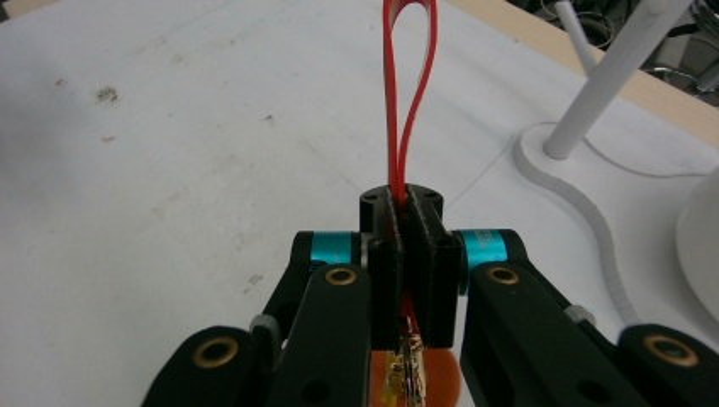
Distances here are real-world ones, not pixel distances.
point-to-point distance point (423, 60)–point (82, 211):
319 millimetres
measured depth of point (256, 277):
249 millimetres
nearer to lens (point (701, 89) / point (65, 379)):
Point (65, 379)
point (224, 143) z distance from camera:
308 millimetres
depth reading for point (423, 60):
360 millimetres
distance from camera to point (82, 211):
275 millimetres
depth at point (51, 48):
369 millimetres
